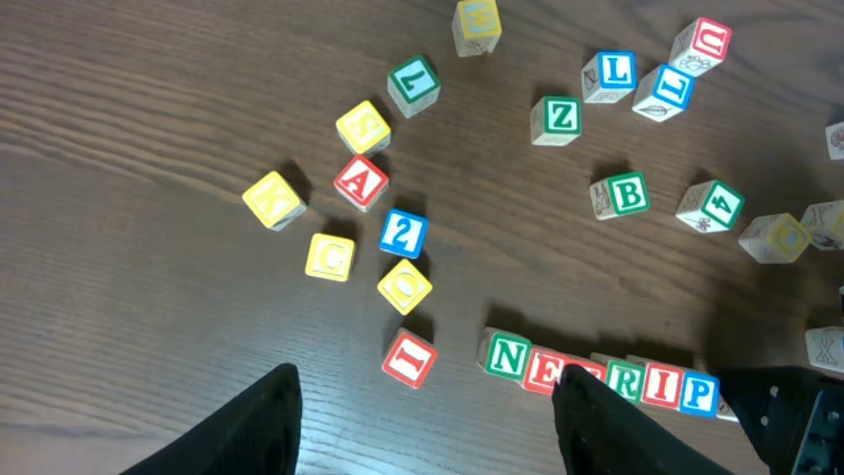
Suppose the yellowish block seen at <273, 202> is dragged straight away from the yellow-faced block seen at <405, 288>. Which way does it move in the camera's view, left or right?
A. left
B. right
A
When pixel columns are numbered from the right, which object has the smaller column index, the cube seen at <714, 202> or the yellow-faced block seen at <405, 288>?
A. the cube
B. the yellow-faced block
A
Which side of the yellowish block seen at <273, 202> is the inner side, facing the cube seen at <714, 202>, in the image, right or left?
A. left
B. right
B
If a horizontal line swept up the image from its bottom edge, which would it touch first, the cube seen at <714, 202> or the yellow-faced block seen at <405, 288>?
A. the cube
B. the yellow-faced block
B
